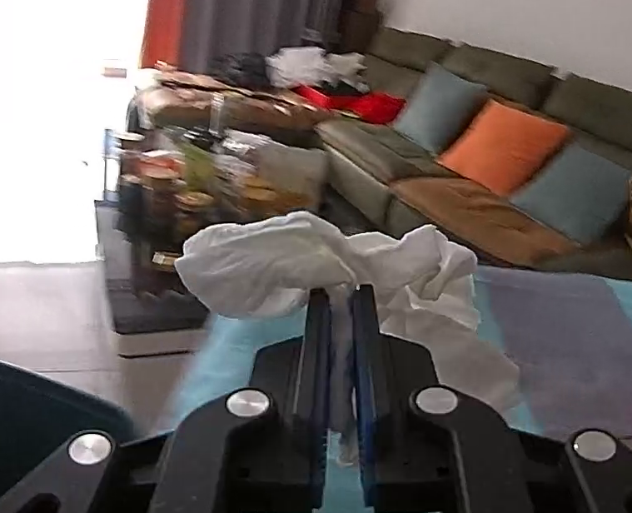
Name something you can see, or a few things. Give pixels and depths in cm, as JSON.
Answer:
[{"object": "crumpled white tissue", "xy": [264, 263], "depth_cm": 12.2}, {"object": "green sofa", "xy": [581, 127], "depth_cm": 183.0}, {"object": "table", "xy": [598, 323], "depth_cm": 46.1}]

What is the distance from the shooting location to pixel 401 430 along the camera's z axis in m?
0.081

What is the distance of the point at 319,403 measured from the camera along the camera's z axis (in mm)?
89

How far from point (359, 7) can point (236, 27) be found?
926 mm

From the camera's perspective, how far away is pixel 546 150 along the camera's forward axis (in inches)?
71.98

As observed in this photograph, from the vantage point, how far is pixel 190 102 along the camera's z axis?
2.247 metres

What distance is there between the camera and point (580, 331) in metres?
0.448

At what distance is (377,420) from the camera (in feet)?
0.269

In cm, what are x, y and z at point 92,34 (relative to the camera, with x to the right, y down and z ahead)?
(-183.1, -170.8, 355.3)

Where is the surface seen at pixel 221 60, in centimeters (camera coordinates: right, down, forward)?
(-63.7, -128.4, 318.7)

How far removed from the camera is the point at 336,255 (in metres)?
0.123

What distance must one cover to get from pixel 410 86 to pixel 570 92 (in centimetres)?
99.1

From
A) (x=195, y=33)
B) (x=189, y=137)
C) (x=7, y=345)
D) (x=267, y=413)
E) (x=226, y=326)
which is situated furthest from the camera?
(x=195, y=33)

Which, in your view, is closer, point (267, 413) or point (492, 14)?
point (267, 413)

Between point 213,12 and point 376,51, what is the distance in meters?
1.253

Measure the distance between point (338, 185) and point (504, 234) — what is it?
94.6 centimetres

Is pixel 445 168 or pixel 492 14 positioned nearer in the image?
pixel 445 168

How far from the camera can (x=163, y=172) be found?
1161mm
